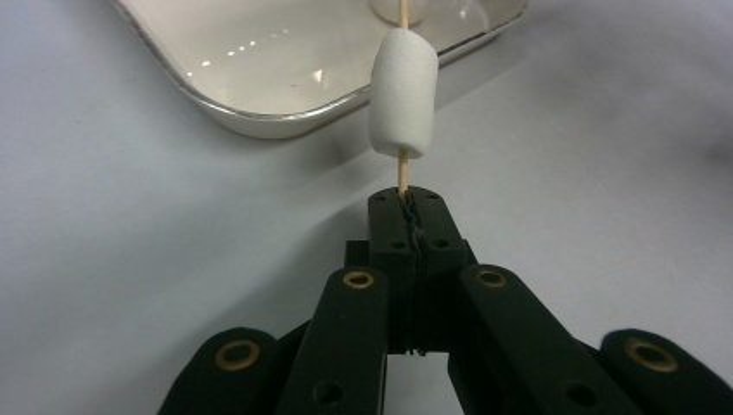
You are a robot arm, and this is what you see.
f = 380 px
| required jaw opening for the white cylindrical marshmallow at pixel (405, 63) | 1.3 cm. |
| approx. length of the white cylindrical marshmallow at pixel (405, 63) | 2.6 cm. |
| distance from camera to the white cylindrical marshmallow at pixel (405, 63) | 7.7 cm. |
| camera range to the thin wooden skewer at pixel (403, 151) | 8.4 cm. |
